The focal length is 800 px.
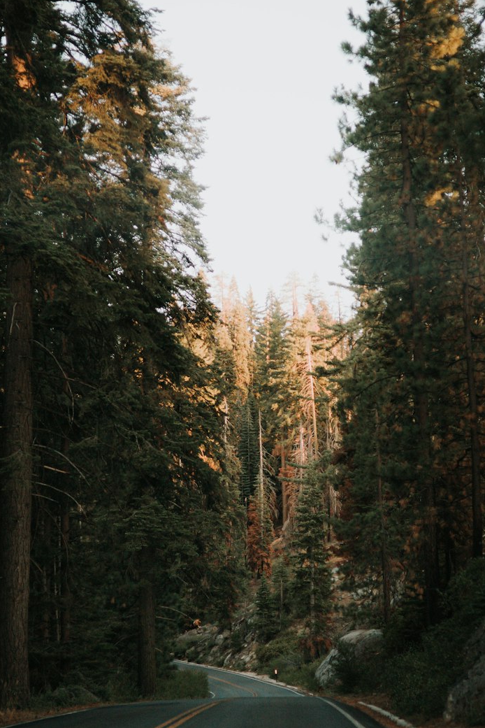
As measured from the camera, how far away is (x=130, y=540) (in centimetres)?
2399

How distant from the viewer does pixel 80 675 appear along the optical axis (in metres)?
25.4

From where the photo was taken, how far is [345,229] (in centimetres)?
2533

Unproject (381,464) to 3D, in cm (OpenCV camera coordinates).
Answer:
(413, 299, 2377)

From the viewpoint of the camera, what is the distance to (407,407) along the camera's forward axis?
24480 mm

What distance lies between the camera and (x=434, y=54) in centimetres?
2340

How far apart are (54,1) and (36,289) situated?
6367mm

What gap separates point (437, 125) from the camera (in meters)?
12.0

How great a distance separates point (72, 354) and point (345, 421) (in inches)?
530

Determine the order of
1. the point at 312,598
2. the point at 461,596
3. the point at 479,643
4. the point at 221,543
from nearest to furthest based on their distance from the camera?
the point at 479,643, the point at 461,596, the point at 221,543, the point at 312,598

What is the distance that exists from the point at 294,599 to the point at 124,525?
33.9m

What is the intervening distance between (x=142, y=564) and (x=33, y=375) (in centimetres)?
985

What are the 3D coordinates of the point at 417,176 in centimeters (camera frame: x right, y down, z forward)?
(501, -535, 2325)

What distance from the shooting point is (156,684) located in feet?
98.2

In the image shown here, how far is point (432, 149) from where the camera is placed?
2273 centimetres

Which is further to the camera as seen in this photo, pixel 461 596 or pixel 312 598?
pixel 312 598

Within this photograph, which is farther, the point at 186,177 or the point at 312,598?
the point at 312,598

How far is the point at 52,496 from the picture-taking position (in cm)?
2286

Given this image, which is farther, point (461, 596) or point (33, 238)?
point (461, 596)

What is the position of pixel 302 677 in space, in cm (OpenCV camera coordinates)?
(341, 1793, 4533)

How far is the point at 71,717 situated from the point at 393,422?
14.1 metres

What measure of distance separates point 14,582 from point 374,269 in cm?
1361

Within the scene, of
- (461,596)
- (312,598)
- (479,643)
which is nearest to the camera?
(479,643)
